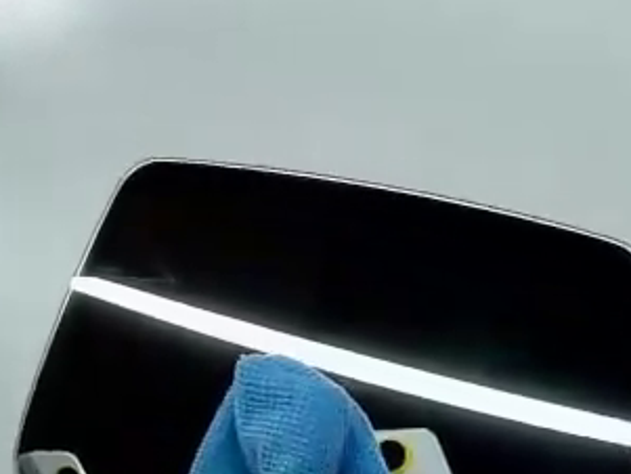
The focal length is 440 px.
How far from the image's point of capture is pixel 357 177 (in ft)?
0.593

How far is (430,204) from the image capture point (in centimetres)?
16.2

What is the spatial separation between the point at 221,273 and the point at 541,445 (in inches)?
5.05

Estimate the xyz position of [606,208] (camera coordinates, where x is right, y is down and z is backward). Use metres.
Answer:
(0.123, -0.016, -0.158)

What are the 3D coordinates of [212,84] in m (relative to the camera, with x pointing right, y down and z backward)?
(-0.055, -0.085, -0.230)

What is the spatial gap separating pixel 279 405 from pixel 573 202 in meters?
0.142

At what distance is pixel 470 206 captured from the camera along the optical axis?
0.521 feet

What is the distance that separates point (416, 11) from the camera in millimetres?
240

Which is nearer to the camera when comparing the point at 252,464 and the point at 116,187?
the point at 252,464

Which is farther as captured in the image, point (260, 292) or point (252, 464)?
point (260, 292)

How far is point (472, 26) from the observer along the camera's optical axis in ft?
0.745

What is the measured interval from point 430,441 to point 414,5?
0.242 m

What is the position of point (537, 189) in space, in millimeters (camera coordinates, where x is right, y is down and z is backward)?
(92, -22, -166)

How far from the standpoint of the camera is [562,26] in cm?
22.2

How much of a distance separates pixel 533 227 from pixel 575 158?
0.053 meters

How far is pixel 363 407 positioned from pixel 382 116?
129 mm

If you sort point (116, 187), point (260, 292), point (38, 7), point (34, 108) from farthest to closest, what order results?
point (38, 7) > point (34, 108) > point (116, 187) > point (260, 292)

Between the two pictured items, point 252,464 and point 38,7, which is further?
point 38,7

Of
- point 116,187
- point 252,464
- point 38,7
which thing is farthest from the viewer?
point 38,7

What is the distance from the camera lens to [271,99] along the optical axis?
215 millimetres

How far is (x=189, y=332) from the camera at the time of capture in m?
0.153

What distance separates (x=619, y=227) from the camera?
153mm

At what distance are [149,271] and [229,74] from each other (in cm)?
12.4
